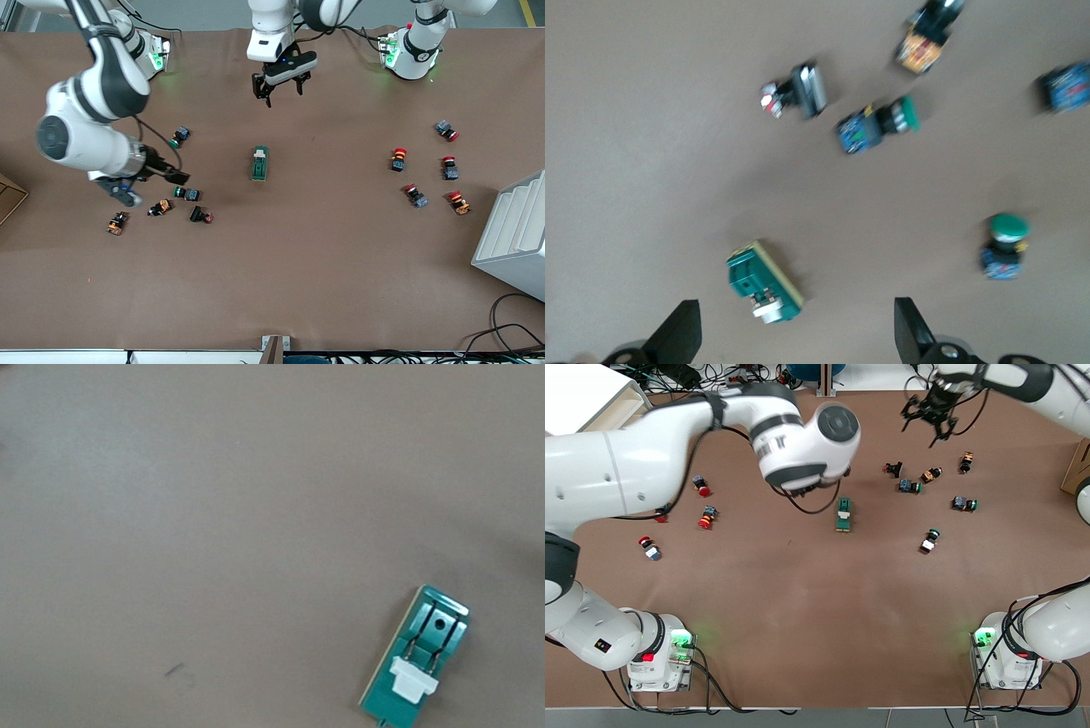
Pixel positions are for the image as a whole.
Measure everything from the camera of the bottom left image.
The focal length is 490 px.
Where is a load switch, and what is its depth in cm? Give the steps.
Position in the image: (417, 659)
Opposite edges: (380, 726), (449, 595)
Size in pixels = √((449 − 380)² + (726 − 595)²) = 148 px
Actual size ≈ 12.3 cm
Distance = focal length × actual size / size in pixels = 490 × 12.3 / 148 = 40.7 cm
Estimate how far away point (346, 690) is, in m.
0.432
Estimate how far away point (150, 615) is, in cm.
44.2
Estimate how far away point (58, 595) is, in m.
0.445
